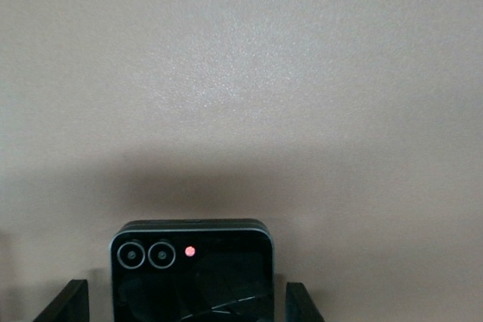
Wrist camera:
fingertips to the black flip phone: 2.2 cm
